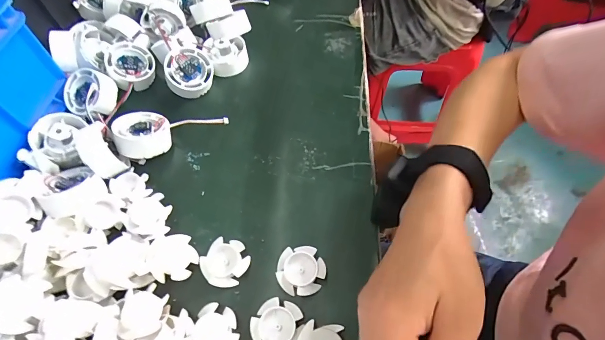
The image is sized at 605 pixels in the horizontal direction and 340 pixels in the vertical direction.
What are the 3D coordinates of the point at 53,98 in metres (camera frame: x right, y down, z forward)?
(-0.292, -0.084, 0.378)

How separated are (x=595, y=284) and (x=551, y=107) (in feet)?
0.458

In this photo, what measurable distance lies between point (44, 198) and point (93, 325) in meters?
0.130

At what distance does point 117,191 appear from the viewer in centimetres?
33.0

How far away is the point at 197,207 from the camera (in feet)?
1.058

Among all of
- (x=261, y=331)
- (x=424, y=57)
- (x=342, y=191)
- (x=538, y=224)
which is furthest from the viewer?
(x=538, y=224)

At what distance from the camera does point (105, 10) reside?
432 millimetres

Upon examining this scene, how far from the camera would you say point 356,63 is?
1.301 feet

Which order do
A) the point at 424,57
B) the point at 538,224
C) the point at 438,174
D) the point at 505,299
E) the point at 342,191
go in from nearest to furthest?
1. the point at 438,174
2. the point at 342,191
3. the point at 505,299
4. the point at 424,57
5. the point at 538,224

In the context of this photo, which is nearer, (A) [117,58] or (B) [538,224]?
(A) [117,58]

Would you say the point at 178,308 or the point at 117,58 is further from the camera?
the point at 117,58

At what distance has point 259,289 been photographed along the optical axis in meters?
0.276

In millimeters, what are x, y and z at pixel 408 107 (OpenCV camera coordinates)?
(469, -275, 1425)

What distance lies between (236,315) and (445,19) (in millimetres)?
744

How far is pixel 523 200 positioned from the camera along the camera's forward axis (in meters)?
1.087

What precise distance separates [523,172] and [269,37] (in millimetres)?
1077

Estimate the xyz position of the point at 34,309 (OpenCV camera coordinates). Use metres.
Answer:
(-0.204, 0.106, 0.246)

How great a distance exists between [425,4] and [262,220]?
0.656m

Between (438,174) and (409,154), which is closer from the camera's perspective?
(438,174)

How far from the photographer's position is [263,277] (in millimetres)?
280

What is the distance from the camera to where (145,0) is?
1.401 feet

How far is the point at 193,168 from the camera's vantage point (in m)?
0.345

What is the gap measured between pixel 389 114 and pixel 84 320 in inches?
51.45
